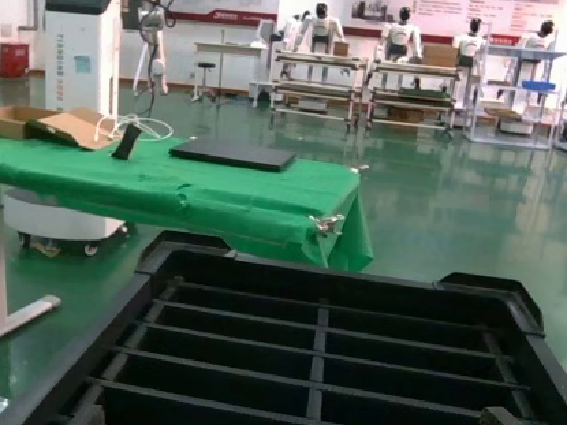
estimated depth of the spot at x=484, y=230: 380 centimeters
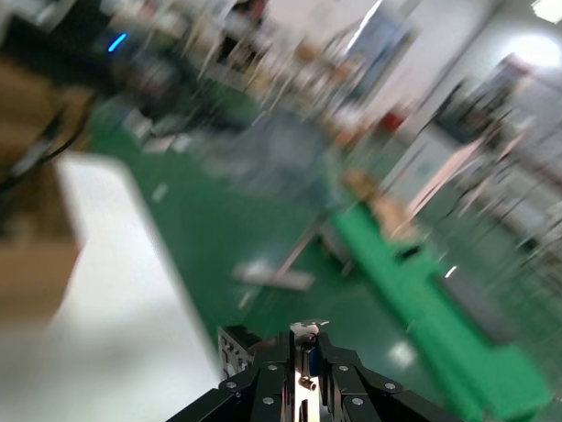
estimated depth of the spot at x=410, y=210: 252 centimeters
